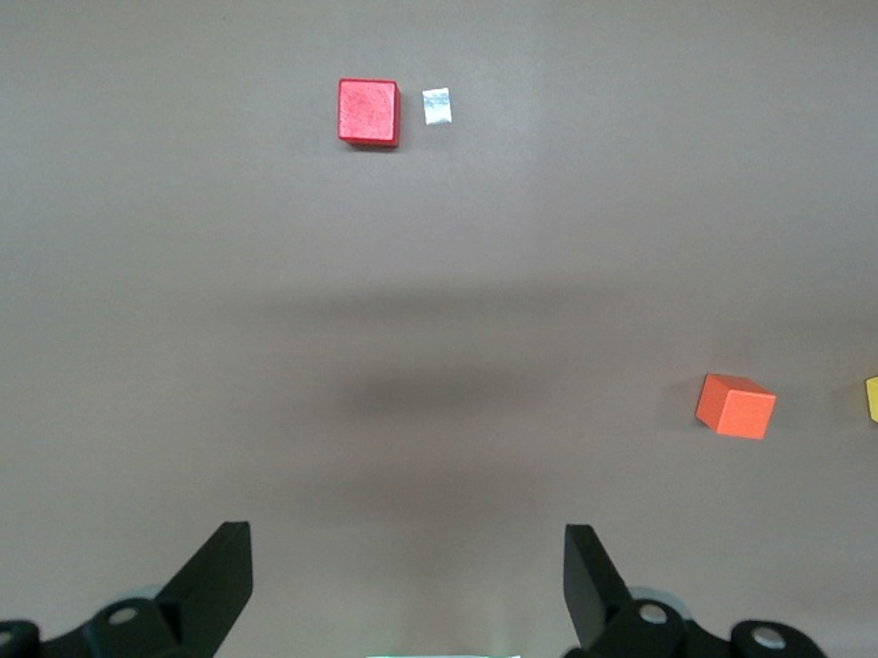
Q1. Please give the horizontal and the vertical move that line up the jaws with the red block at <371, 103>. [m]
A1. left 0.051 / up 0.232

Q2. How much lateral travel brings the tool tip in line with the small white scrap at <436, 102> (m)?
A2. right 0.004

Q3. What's the approach distance from the fingertips to the red block at <371, 103> (m)? Number only.
A3. 0.303

Q4. How far past the fingertips, in the pointing direction, is the small white scrap at <436, 102> (m)? Number only.
A4. 0.350

